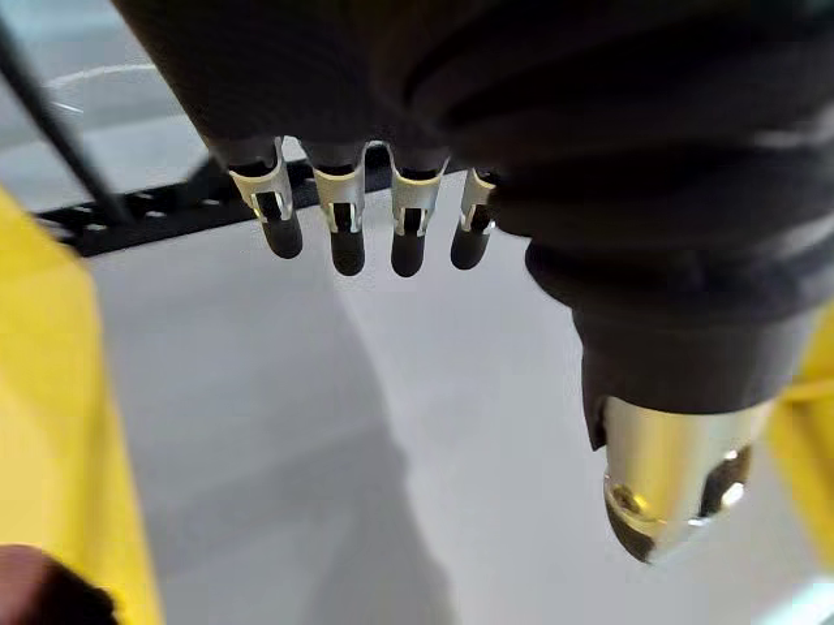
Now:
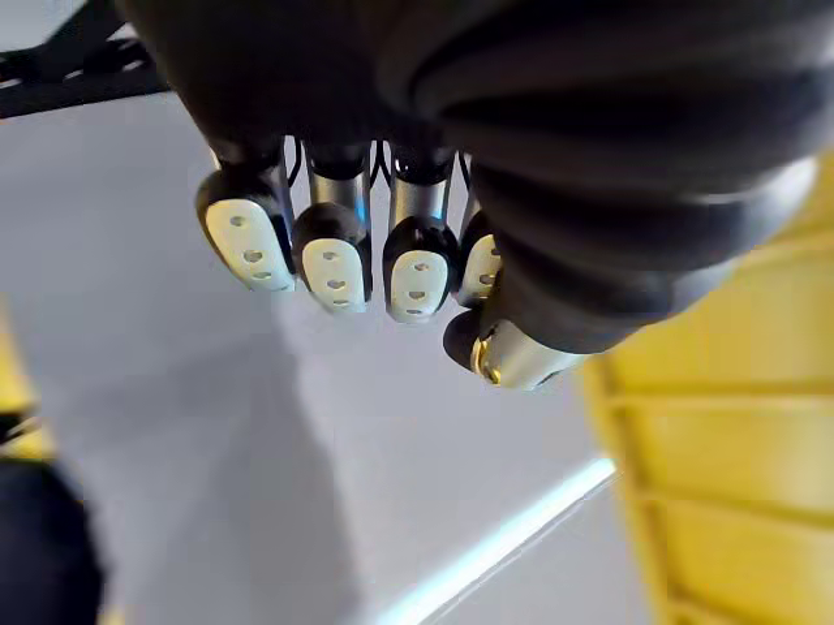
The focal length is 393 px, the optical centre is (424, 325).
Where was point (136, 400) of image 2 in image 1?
[169, 589]
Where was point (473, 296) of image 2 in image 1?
on the gripper
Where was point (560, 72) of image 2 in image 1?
on the gripper
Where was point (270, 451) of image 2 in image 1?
out of view
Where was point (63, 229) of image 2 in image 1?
[133, 391]
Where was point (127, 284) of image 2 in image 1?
[183, 447]
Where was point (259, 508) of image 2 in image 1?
out of view
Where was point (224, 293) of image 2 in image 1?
[280, 453]
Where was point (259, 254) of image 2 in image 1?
moved
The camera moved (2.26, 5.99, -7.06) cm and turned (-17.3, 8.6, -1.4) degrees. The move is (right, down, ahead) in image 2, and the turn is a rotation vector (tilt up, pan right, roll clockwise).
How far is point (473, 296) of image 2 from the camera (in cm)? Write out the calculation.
Same point in image 1: it moves with the camera, so can't triangulate
Estimated depth ≈ 11.0 cm
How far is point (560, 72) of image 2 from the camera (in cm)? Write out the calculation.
Same point in image 1: it moves with the camera, so can't triangulate
Estimated depth ≈ 4.3 cm
